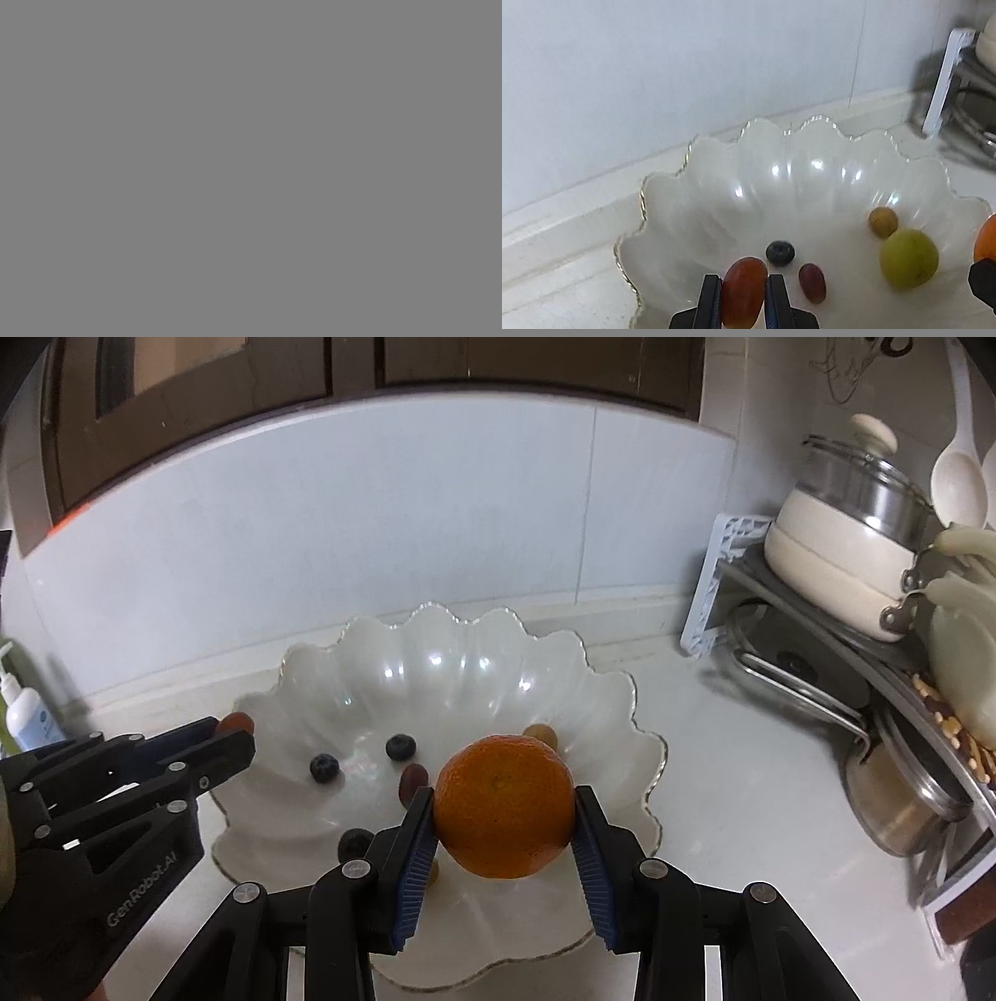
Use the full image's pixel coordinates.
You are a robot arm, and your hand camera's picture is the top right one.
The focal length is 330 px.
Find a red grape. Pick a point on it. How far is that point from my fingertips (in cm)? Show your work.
Where the fingertips would meet: at (742, 285), depth ≈ 13.1 cm
Red grape: at (813, 281), depth ≈ 23.3 cm
Ahead = object depth − fingertip depth = 23.3 − 13.1 = 10.2 cm
Right of the fingertips ≈ 5.2 cm
Down from the fingertips ≈ 2.5 cm
Distance = √(ahead² + right² + down²) = √(10.2² + 5.2² + 2.5²) = 11.7 cm
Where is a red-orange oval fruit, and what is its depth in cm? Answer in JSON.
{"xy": [745, 300], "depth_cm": 11.2}
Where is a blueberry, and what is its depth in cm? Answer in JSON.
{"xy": [780, 252], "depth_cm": 25.3}
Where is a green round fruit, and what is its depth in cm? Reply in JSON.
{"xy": [907, 257], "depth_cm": 21.7}
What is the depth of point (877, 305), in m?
0.231
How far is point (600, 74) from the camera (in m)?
0.207
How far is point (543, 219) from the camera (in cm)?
24.0
